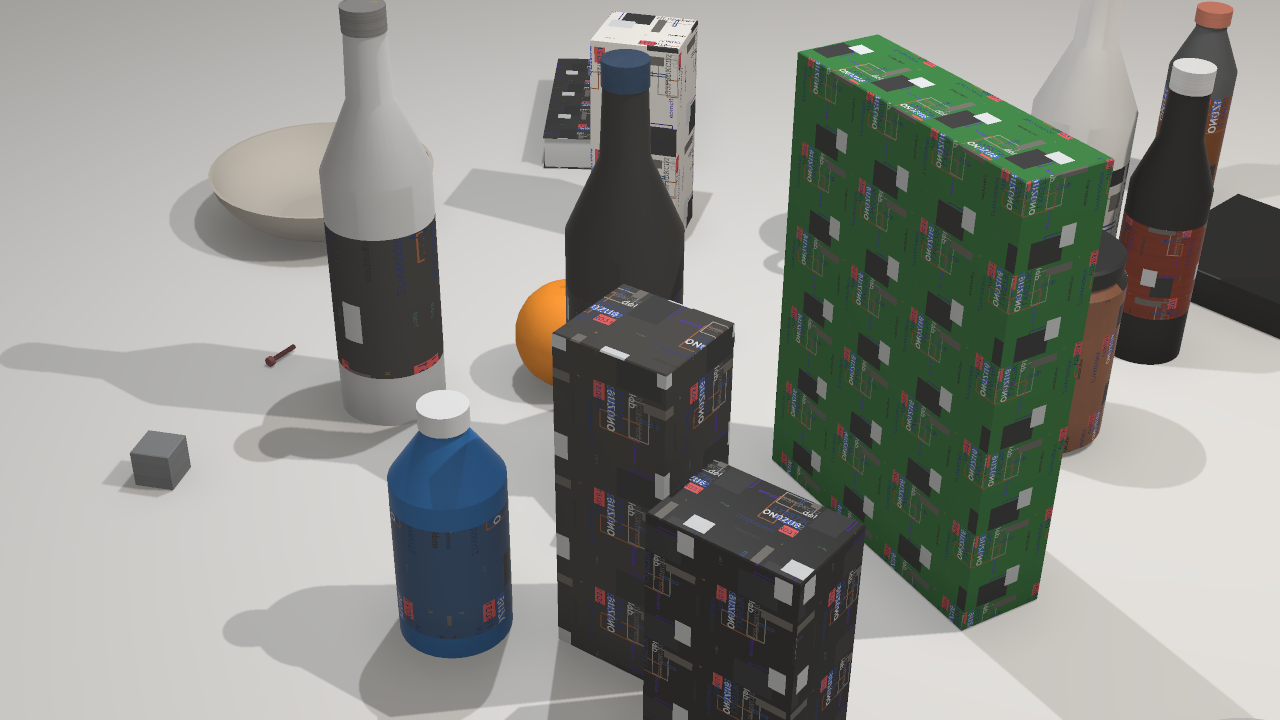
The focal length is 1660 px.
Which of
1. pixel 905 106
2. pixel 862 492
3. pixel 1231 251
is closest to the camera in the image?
pixel 905 106

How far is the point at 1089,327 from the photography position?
1108 mm

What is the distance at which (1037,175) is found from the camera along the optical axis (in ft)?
2.810

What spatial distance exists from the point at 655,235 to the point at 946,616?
29.5cm

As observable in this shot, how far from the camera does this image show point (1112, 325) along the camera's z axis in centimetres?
112.0

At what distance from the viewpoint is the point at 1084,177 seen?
87.0 cm

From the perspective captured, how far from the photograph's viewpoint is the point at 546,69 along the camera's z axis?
1.759m

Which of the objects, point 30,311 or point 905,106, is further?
point 30,311

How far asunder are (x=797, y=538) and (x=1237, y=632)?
352 mm

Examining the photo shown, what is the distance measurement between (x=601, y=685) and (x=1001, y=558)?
25.1 cm

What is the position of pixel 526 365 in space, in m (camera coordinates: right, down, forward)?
(-0.083, 0.004, 1.218)

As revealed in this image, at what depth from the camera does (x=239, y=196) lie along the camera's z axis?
145.6cm

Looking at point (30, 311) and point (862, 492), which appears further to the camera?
point (30, 311)

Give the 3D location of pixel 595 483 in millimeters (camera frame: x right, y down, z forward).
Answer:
(-25, 68, 918)

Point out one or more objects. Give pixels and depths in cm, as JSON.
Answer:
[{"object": "block", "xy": [160, 460], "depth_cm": 111.1}, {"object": "box", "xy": [933, 317], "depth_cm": 95.0}]

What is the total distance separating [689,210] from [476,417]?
34.7 centimetres

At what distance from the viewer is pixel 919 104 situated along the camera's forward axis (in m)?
0.933

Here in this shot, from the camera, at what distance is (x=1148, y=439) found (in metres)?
1.186
